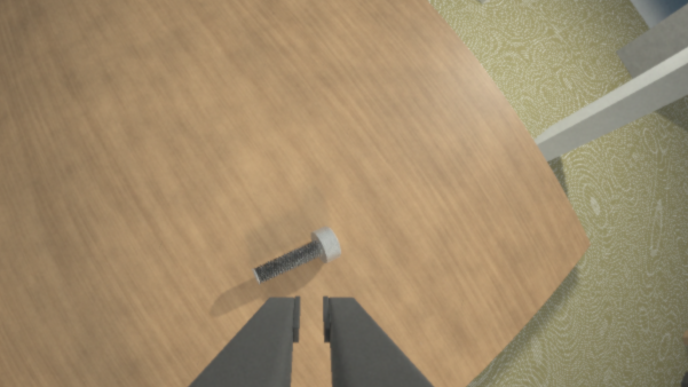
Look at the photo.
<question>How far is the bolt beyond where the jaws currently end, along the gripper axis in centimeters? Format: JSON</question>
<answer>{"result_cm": 29.7}</answer>
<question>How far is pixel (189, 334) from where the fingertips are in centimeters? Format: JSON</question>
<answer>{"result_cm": 34.1}</answer>
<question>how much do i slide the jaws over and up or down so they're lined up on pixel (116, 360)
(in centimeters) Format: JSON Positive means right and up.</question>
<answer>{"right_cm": -21.5, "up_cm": -21.9}</answer>
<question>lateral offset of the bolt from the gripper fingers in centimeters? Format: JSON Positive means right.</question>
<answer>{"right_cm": 0.7}</answer>
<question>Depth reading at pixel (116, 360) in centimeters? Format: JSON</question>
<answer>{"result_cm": 38.4}</answer>
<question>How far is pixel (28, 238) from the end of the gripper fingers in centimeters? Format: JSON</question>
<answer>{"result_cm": 43.4}</answer>
